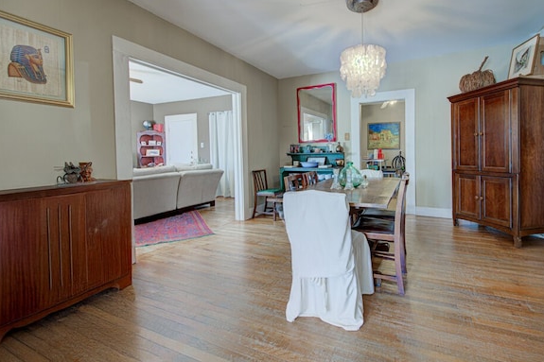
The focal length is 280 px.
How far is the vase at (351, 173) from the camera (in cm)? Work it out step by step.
Edge pixels: (351, 161), (351, 188)
Real span ≈ 24.8 cm
Span in the image = 188 - 161 = 27 px
Depth = focal length × real span / span in the image = 280 × 24.8 / 27 = 257.2 cm
